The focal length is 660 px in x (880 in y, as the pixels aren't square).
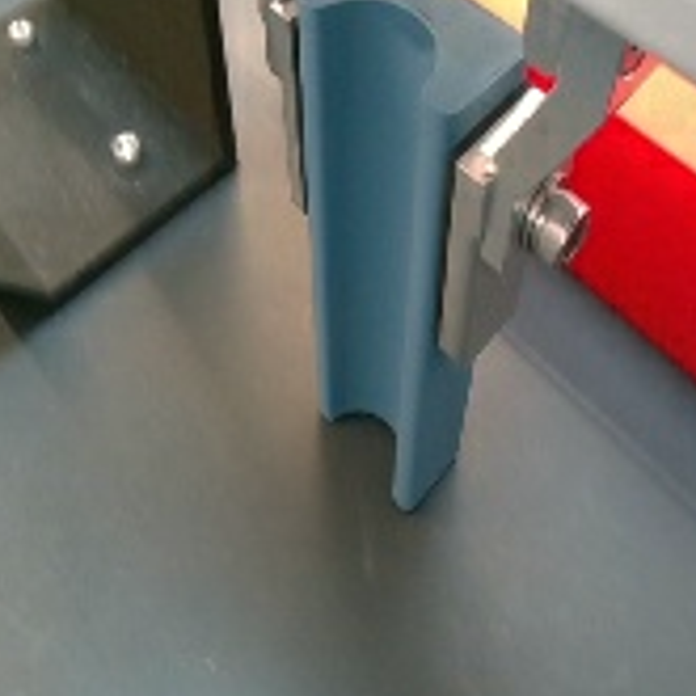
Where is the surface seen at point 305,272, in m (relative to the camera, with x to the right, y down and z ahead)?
(-0.014, -0.019, 0.224)

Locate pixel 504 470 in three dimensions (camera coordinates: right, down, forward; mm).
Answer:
(45, 27, 188)

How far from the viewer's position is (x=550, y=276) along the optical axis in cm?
22.3

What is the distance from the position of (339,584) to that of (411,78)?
98 mm

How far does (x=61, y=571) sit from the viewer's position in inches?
6.85

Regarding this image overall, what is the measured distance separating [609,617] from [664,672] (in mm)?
16

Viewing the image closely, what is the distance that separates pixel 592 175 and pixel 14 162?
198mm

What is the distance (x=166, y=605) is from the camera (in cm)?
17.0

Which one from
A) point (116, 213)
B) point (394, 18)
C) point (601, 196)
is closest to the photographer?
point (394, 18)

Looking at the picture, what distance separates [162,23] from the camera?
229 mm

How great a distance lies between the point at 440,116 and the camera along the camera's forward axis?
114 mm

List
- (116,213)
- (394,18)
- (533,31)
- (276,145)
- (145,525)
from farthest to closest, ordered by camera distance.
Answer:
(276,145)
(116,213)
(145,525)
(394,18)
(533,31)

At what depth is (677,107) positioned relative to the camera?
186 millimetres

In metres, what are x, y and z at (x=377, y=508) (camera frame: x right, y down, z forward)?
(0.008, 0.034, 0.183)

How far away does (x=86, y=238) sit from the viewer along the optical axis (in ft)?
0.726

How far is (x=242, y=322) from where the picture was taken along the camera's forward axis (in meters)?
0.214

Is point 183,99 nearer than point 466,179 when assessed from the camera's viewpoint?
No

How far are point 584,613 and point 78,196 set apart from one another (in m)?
0.190

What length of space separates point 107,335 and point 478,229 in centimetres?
13.5

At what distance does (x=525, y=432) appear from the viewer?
194mm

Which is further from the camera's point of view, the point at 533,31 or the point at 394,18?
the point at 394,18

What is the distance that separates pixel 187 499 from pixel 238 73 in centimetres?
14.8

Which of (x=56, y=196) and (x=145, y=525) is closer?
(x=145, y=525)
